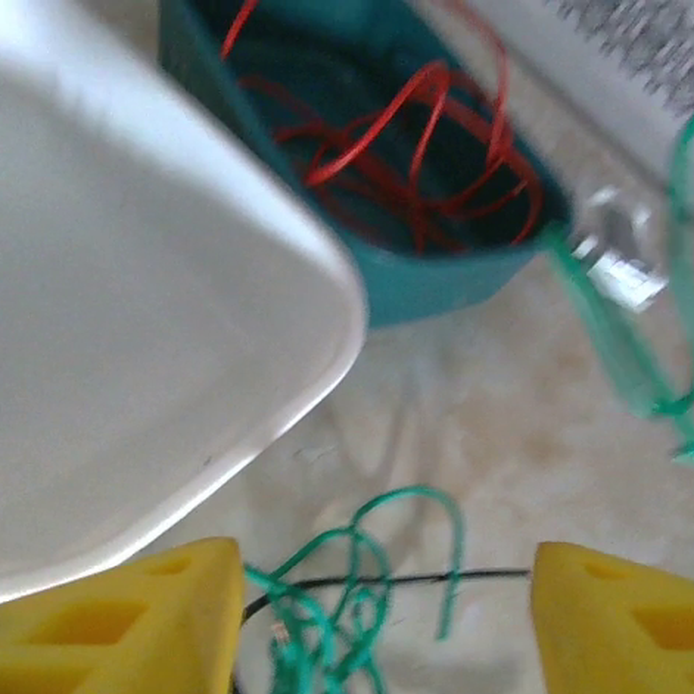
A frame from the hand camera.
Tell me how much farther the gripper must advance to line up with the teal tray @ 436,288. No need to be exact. 17 cm
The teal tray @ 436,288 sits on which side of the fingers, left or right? right
